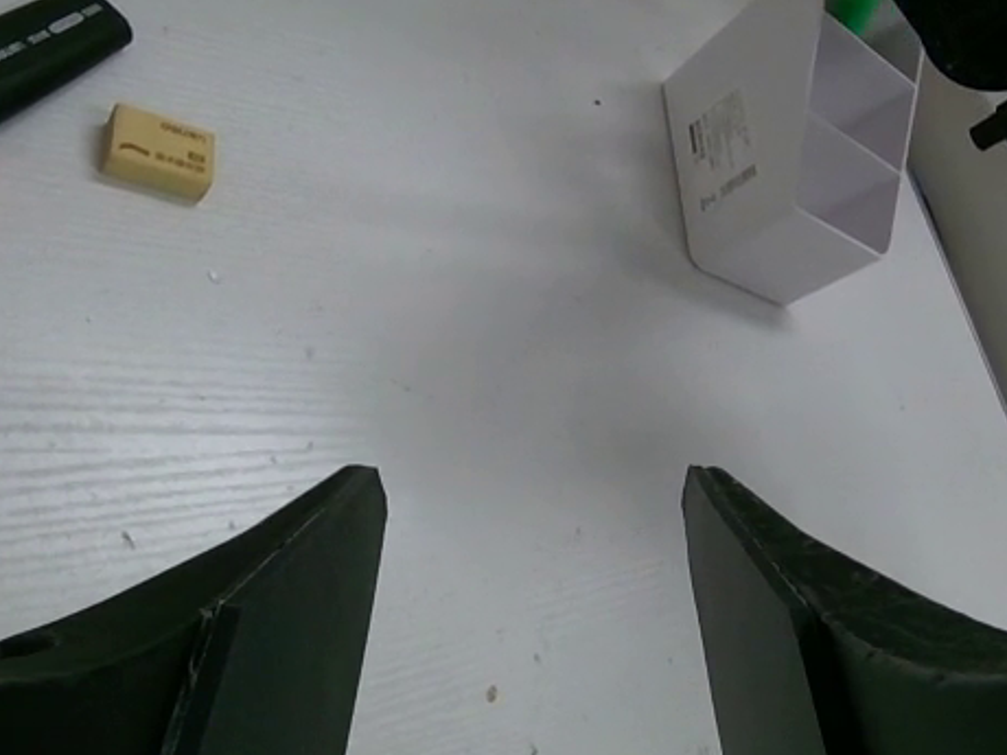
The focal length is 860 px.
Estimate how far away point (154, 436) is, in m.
0.258
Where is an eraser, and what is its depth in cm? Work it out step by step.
Position in the image: (156, 152)
Opposite edges: (149, 188), (170, 118)
Apparent span = √((170 - 149)² + (188 - 118)²) = 73 px
Physical span ≈ 2.5 cm
Depth = focal length · physical span / apparent span = 860 · 2.5 / 73 = 29.5 cm
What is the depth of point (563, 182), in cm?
43.6
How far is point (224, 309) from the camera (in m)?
0.289
